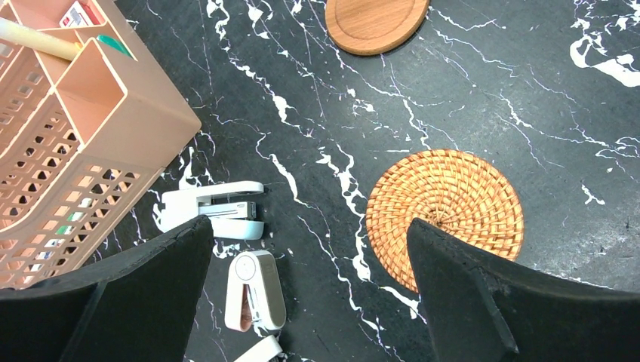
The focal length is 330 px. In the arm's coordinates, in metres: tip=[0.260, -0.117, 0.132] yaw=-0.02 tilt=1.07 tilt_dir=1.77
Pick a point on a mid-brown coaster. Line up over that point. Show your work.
Mid-brown coaster: at (443, 188)
Going straight down, the gripper lands at: (365, 228)
Offset right in the picture: about 0.058 m
Offset up in the picture: about 0.028 m
Picture right, in the arm's axes = (cos(yaw), sin(yaw)) = (cos(-0.02), sin(-0.02)) = (1.000, -0.020)
Picture up, in the arm's axes = (-sin(yaw), cos(yaw)) = (0.020, 1.000)
Move = offset right * picture right + offset up * picture up = 0.058 * (1.000, -0.020) + 0.028 * (0.020, 1.000) = (0.059, 0.027) m
Target = tip + move = (0.260, -0.117) + (0.059, 0.027) = (0.319, -0.090) m
Length of the move = sqrt(0.059^2 + 0.027^2) = 0.065 m
Lined up before moving (within 0.02 m)? 0.065 >= 0.02, so no
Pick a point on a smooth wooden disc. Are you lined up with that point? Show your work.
Smooth wooden disc: at (372, 26)
Going straight down, the gripper lands at: (365, 228)
Offset right in the picture: about 0.010 m
Offset up in the picture: about 0.169 m
Picture right, in the arm's axes = (cos(yaw), sin(yaw)) = (cos(-0.02), sin(-0.02)) = (1.000, -0.020)
Picture up, in the arm's axes = (-sin(yaw), cos(yaw)) = (0.020, 1.000)
Move = offset right * picture right + offset up * picture up = 0.010 * (1.000, -0.020) + 0.169 * (0.020, 1.000) = (0.013, 0.169) m
Target = tip + move = (0.260, -0.117) + (0.013, 0.169) = (0.273, 0.052) m
Length of the move = sqrt(0.013^2 + 0.169^2) = 0.169 m
Lined up (within 0.02 m)? 0.169 >= 0.02, so no
